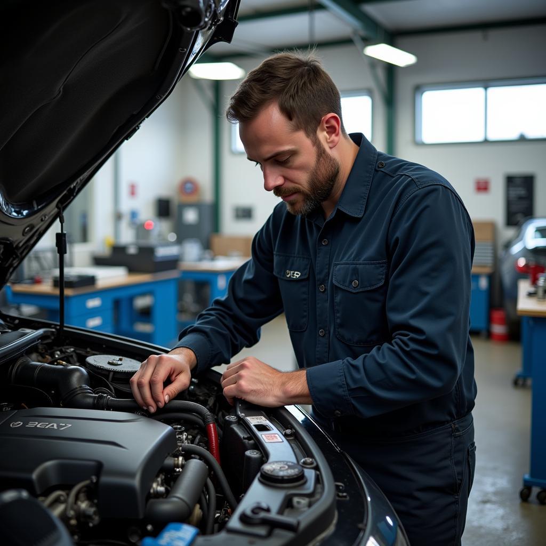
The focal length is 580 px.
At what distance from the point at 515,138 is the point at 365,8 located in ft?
7.37

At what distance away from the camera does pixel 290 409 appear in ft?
4.05

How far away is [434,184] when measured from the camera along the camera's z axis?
1.19 meters

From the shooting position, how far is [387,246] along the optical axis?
4.08 ft

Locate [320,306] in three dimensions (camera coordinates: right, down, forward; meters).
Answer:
(0.11, 0.08, 1.38)

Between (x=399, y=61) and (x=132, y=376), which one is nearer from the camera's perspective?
(x=132, y=376)

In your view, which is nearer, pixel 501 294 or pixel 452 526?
pixel 452 526

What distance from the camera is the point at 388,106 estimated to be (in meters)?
7.05

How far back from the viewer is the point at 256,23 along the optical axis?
21.1 ft

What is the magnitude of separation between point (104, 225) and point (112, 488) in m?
6.22

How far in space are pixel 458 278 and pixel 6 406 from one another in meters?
0.98

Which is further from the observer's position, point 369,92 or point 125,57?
point 369,92

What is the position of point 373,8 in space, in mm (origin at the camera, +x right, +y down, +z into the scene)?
(1043, -2748, 6008)

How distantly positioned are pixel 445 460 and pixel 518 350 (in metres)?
4.77

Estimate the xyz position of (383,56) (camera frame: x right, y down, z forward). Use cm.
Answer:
(104, -204, 545)

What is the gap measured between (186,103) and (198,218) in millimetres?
1726

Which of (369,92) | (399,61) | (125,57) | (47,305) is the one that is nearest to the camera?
(125,57)

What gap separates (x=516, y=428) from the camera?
3.61 m

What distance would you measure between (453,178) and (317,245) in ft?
19.4

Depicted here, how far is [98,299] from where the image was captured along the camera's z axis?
4.15 m

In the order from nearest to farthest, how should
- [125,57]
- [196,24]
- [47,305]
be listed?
[196,24]
[125,57]
[47,305]

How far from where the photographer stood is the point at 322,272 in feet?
4.53

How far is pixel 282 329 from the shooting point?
6.49m
